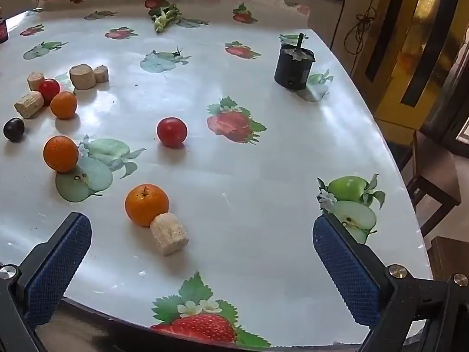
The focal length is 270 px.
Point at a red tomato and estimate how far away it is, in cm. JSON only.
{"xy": [170, 129], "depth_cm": 27.9}
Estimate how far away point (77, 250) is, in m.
0.09
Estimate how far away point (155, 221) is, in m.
0.20
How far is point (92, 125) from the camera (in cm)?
30.4
